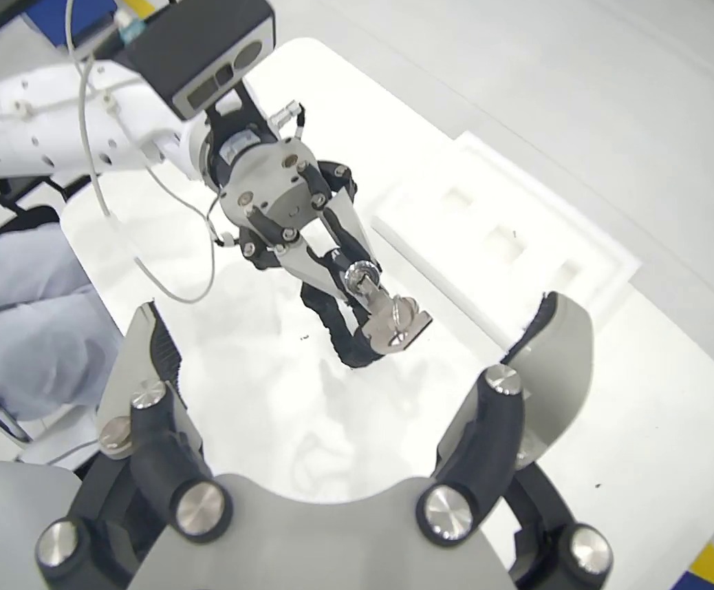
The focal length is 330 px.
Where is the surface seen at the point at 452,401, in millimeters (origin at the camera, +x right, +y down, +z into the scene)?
(121, 137, 436)

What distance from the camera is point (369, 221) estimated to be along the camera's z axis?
0.507 meters

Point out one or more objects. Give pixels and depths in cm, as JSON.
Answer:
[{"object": "white foam tray", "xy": [505, 244], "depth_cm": 46.2}]

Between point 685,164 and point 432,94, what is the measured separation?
3.298 feet

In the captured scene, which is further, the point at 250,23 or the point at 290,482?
the point at 290,482

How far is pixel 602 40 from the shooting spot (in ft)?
4.480

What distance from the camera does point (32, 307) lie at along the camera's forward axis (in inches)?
21.39

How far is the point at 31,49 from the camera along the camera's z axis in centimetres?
143.8

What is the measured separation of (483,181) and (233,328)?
424 mm

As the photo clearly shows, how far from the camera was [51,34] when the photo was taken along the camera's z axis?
1213mm

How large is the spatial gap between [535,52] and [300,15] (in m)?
1.109

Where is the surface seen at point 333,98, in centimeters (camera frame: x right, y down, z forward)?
(-4.6, -35.7, 57.2)

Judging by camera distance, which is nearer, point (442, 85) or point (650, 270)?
point (650, 270)

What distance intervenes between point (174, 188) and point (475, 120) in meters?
1.198

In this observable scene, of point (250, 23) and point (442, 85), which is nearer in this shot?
point (250, 23)

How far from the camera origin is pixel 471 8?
1.447 meters

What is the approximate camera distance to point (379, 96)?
1.864 feet

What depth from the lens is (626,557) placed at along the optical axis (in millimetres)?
378
